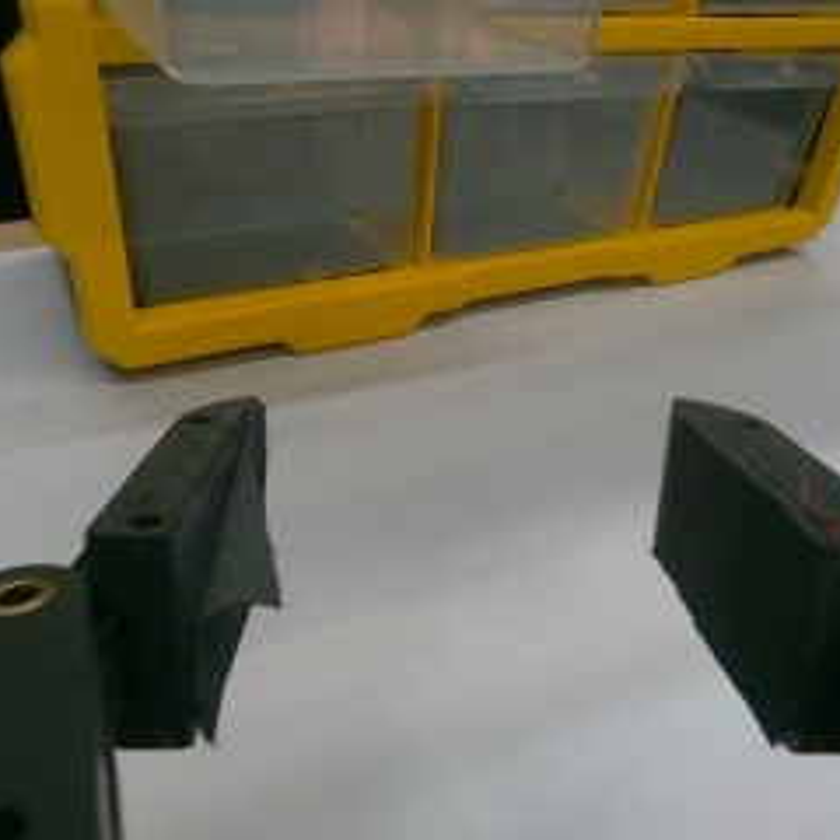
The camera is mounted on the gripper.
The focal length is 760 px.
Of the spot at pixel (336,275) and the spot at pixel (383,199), the spot at pixel (336,275) is lower.
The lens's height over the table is 15.0cm.
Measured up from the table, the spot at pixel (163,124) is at 9.1cm.
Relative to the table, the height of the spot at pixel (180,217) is 5.8cm.
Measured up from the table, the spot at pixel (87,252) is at 5.4cm.
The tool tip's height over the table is 8.2cm.
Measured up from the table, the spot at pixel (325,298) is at 2.3cm.
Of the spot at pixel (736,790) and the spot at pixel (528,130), the spot at pixel (736,790) is lower.
